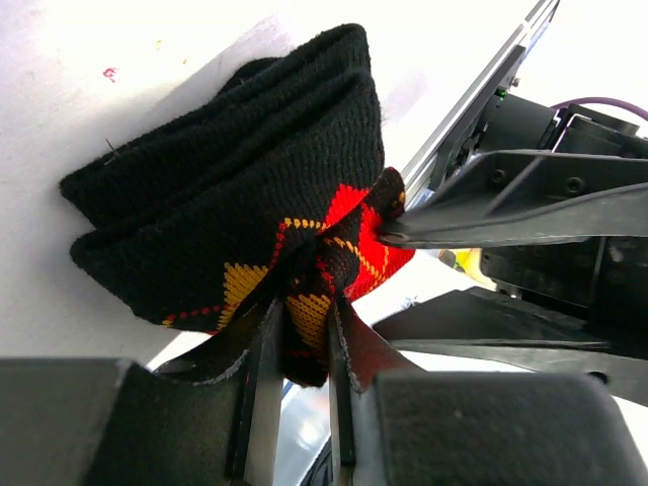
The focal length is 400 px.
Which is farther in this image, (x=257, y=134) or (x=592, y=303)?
(x=592, y=303)

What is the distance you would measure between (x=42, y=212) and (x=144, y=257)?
0.020 metres

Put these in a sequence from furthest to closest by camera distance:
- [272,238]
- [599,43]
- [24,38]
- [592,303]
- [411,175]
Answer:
[599,43] > [411,175] > [592,303] > [272,238] > [24,38]

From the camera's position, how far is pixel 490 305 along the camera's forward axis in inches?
6.59

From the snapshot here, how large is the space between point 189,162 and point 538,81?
689 mm

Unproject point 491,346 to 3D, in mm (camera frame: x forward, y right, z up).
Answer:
(143, 61, -37)

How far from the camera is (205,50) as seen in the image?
0.288ft

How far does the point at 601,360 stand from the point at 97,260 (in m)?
0.163

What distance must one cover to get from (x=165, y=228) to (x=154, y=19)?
4.0 centimetres

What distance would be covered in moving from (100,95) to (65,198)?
0.070 ft

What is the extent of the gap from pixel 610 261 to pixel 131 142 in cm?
17.0

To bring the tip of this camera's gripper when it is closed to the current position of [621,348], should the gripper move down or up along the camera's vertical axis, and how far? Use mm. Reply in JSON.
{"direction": "down", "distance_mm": 19}

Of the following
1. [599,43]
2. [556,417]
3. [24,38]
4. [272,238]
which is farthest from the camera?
[599,43]

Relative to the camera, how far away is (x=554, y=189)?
15.1 centimetres

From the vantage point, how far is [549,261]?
17.1cm

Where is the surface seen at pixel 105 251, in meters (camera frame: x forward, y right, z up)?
(0.080, -0.044, -0.001)

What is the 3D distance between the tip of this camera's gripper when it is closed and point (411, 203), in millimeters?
216

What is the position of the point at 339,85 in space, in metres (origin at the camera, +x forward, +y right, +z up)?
(0.088, 0.004, 0.036)

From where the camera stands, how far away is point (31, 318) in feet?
0.276

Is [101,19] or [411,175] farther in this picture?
[411,175]

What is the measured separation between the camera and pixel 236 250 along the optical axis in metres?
0.098

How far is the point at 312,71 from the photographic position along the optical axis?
3.40 inches

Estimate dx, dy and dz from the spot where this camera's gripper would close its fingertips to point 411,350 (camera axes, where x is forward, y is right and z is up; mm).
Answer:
(-6, 38, -21)

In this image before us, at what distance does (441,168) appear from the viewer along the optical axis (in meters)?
0.353

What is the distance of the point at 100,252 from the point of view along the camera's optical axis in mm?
80

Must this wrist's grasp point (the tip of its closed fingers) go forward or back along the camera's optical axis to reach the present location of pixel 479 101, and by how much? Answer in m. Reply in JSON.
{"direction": "forward", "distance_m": 0.211}

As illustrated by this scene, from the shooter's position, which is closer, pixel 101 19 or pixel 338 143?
pixel 101 19
